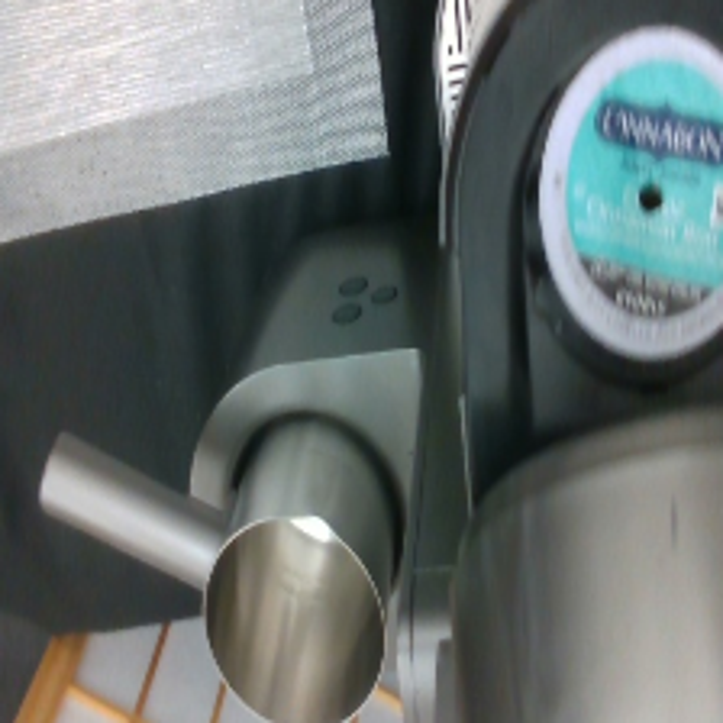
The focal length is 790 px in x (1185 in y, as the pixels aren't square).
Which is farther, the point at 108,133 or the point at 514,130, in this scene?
the point at 108,133

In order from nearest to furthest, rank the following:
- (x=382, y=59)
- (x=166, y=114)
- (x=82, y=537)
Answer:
(x=382, y=59) < (x=166, y=114) < (x=82, y=537)

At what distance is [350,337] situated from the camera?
0.403m

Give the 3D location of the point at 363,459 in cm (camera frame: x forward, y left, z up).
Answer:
(40.2, 0.5, -3.3)

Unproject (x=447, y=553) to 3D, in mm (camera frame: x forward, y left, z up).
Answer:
(290, -27, -47)

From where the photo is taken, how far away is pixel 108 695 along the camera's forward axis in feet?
2.153

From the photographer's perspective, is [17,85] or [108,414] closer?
[17,85]

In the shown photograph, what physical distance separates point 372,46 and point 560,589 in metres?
0.354

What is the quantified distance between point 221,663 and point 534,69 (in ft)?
0.873

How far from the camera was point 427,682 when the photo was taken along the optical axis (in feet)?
0.898

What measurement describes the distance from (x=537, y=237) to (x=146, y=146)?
360 millimetres

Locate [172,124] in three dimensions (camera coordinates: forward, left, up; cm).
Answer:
(50.9, 12.8, 10.2)

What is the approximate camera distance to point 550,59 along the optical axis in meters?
0.214

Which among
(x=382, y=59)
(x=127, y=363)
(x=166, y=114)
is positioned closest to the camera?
(x=382, y=59)

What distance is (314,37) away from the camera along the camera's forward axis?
47.7 cm

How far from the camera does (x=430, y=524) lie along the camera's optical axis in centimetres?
30.3

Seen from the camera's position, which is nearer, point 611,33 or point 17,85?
point 611,33

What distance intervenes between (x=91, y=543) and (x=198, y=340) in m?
0.166

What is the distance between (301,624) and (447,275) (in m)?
0.150

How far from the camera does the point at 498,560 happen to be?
0.170 m

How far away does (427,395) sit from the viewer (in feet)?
1.181

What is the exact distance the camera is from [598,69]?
210 mm

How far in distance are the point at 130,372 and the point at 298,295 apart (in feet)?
0.614
